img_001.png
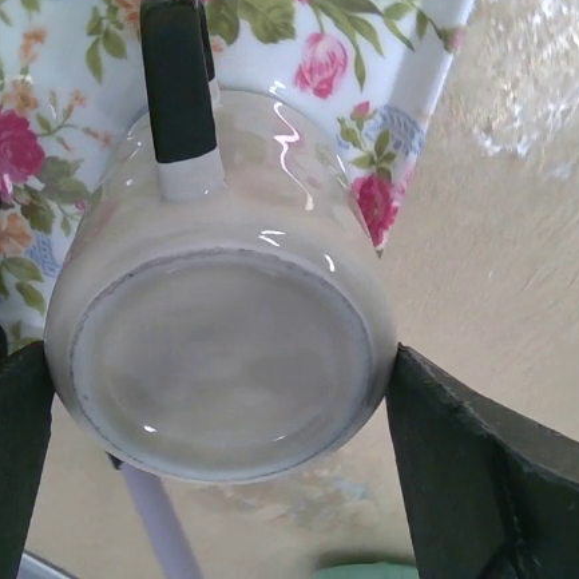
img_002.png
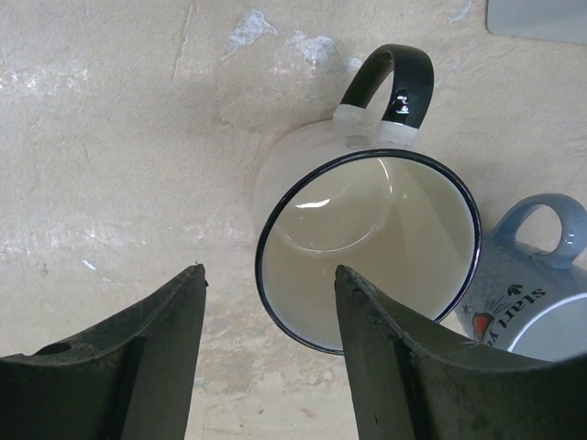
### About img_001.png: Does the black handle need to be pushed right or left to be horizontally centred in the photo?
Right

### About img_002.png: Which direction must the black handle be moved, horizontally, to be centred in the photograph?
Left

